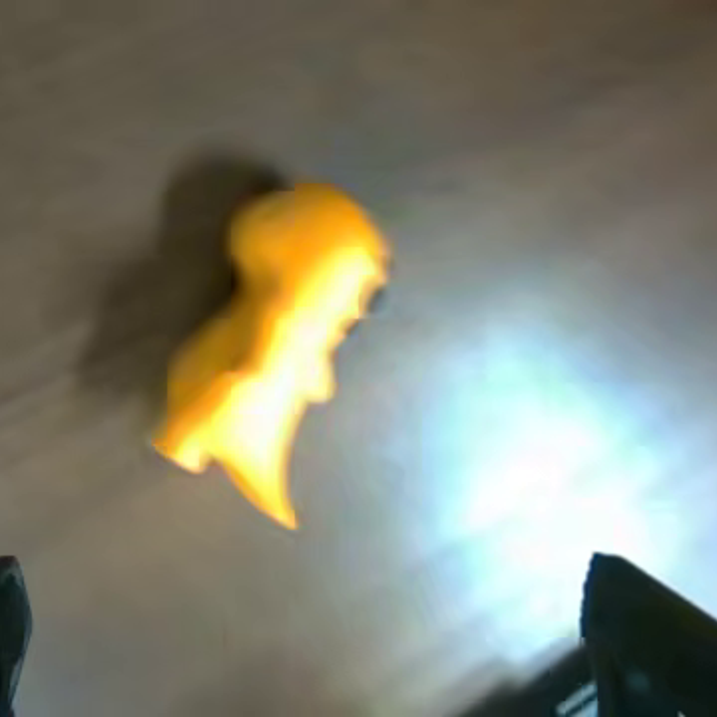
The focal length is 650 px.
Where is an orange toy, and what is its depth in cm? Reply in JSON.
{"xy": [251, 371], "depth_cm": 28.3}
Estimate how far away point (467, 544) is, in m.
0.384
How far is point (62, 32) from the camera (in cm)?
28.1
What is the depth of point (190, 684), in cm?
35.4
